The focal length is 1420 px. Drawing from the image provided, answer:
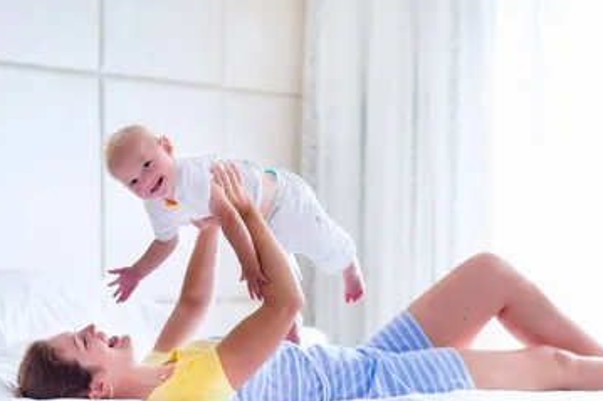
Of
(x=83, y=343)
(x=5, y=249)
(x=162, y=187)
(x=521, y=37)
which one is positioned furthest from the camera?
(x=521, y=37)

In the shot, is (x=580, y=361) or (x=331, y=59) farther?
(x=331, y=59)

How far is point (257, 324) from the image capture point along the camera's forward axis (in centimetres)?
255

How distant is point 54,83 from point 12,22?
0.78ft

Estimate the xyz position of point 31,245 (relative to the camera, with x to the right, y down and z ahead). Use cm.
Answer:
(-81, 14, 428)

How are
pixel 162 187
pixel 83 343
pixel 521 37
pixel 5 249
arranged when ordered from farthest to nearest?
pixel 521 37, pixel 5 249, pixel 162 187, pixel 83 343

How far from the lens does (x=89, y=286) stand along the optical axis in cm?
394

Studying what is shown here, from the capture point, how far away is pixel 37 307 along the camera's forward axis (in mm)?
3702

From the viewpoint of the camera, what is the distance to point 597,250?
4935mm

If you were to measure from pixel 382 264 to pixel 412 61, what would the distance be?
773 mm

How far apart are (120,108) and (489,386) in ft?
6.73

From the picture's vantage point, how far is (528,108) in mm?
5096

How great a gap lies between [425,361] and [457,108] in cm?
236

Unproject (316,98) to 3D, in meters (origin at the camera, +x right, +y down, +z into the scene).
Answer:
(0.06, -0.40, 5.49)

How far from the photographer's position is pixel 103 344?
2.63m

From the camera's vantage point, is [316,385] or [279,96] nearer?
[316,385]

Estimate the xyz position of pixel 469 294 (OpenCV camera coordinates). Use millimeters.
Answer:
(374, 210, 3153)

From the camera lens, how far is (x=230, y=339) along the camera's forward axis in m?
2.54

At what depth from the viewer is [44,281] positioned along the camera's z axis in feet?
12.5

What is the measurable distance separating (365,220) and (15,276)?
1.91 meters

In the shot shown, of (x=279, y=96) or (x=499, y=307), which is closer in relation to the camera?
(x=499, y=307)

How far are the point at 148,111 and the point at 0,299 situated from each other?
126 cm

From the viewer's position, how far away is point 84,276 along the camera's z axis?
419 centimetres
